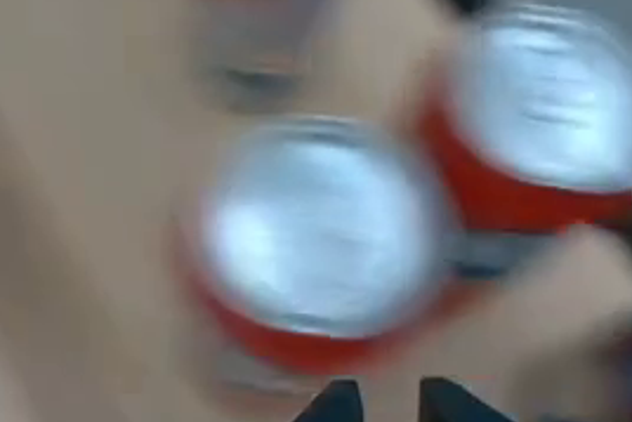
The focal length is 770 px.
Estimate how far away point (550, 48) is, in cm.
20.6
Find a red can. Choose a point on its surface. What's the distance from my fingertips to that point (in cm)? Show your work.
Where the fingertips would meet: pixel (403, 406), depth ≈ 10.9 cm
Red can: pixel (536, 114), depth ≈ 19.8 cm
Forward = object depth - fingertip depth = 19.8 - 10.9 = 8.9 cm
Right of the fingertips ≈ 4.3 cm
Down from the fingertips ≈ -6.1 cm
Distance = √(forward² + right² + down²) = √(8.9² + 4.3² + (-6.1)²) = 11.6 cm
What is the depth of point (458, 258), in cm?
23.1
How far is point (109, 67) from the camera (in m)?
0.31
